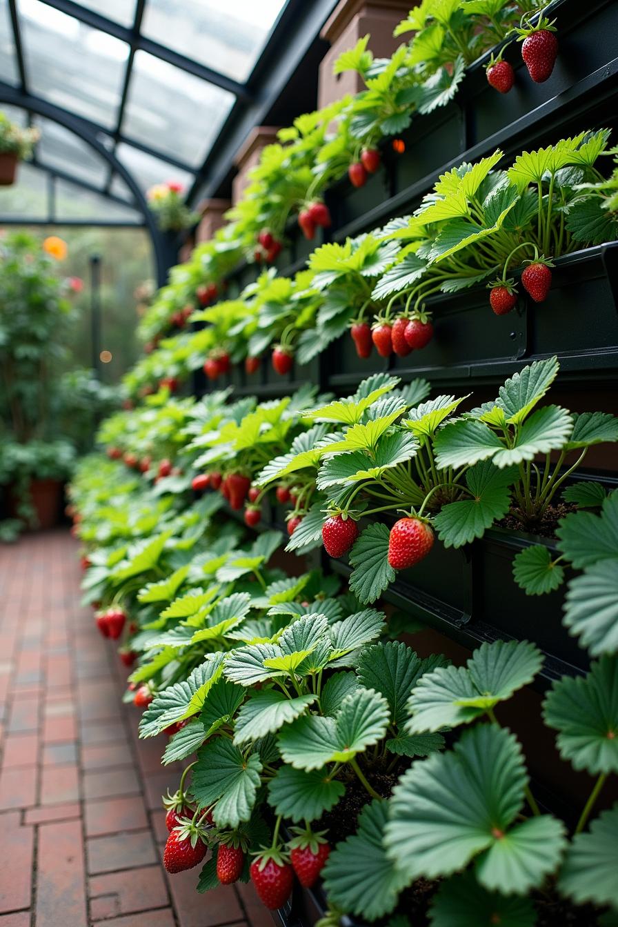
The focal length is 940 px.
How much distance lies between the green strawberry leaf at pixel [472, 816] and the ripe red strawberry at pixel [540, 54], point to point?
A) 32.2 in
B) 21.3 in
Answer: B) 21.3 in
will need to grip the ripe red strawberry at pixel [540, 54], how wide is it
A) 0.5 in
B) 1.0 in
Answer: B) 1.0 in
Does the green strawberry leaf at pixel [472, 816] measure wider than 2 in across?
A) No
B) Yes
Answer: B) Yes
